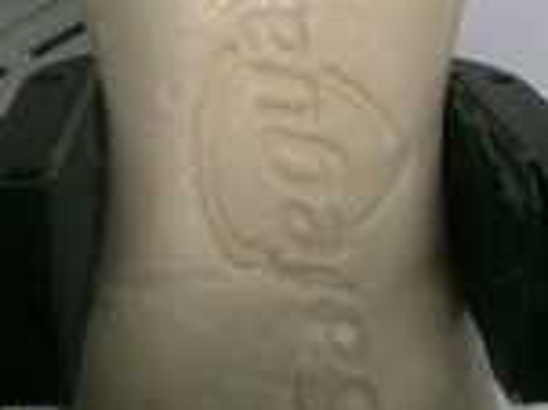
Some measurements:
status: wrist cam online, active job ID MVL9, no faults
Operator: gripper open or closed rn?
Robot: It's partly open, with the jaws on either side of the cream object.
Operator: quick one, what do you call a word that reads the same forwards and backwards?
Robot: It's called a palindrome.
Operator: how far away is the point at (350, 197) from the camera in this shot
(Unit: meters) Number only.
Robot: 0.080
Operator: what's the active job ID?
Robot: MVL9
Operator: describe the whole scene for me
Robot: A smooth cream object with a waxy look fills the middle of the view, with raised lettering running down it and a curved outline around part of the text. A black gripper jaw sits on each side of it. The background is pale grey, with some dark slots at the upper left.
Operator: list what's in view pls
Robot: A cream, waxy-looking object with raised lettering, two black gripper jaws, and a pale grey background.
